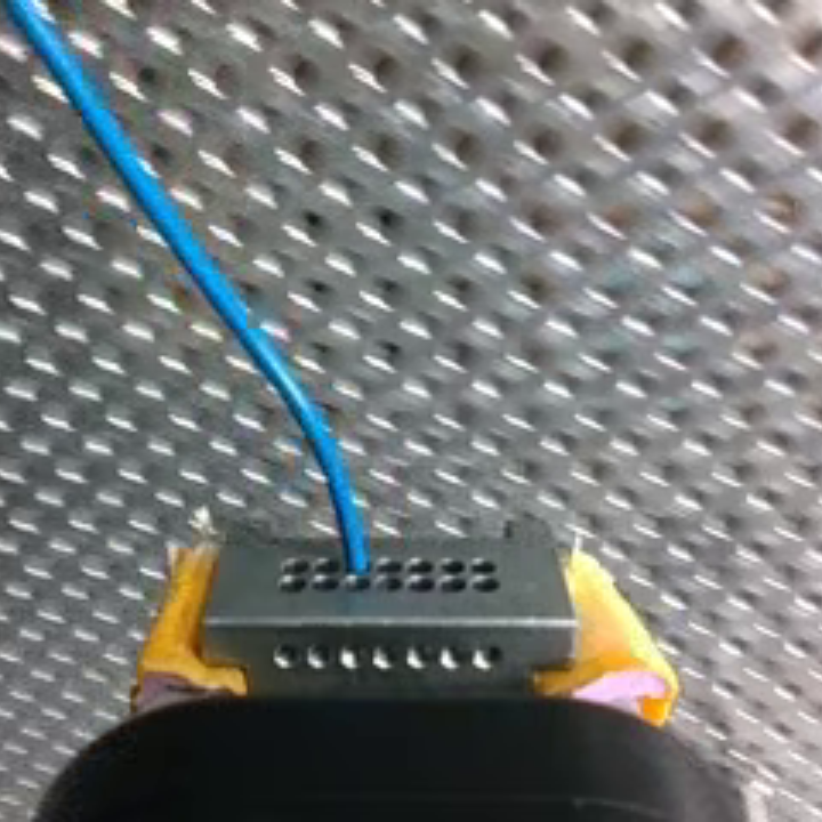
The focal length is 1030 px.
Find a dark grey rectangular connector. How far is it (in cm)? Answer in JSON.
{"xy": [453, 621], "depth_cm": 11.2}
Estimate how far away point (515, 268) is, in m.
0.276
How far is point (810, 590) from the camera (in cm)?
32.4
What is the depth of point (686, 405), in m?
0.292
